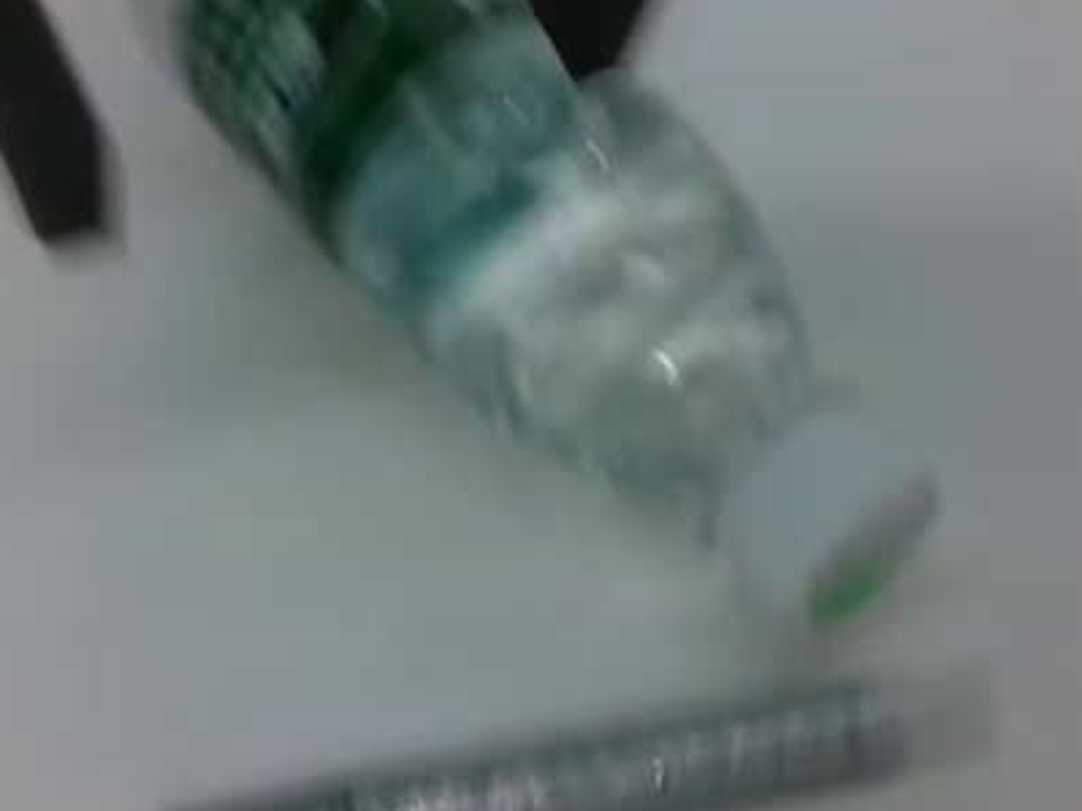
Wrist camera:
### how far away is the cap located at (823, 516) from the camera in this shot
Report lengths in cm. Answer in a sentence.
From where the picture was taken, the cap located at (823, 516) is about 23.0 centimeters away.

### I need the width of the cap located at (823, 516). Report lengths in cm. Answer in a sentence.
The width across the cap located at (823, 516) works out to 3.1 centimeters.

